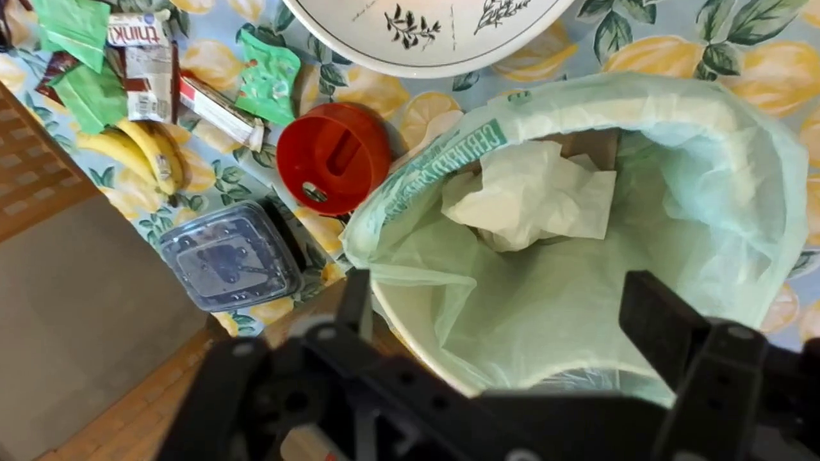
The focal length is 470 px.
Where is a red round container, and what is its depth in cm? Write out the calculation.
Position in the image: (334, 146)
Opposite edges: (294, 194), (372, 116)
Apparent span = √((372 − 294)² + (194 − 116)²) = 110 px
Physical span ≈ 13.6 cm
Distance = focal length × physical span / apparent span = 470 × 13.6 / 110 = 58.1 cm
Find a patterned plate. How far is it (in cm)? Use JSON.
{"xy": [417, 39], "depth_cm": 46.5}
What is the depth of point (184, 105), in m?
0.63
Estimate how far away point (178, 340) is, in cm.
163.7
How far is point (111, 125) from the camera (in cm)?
67.7
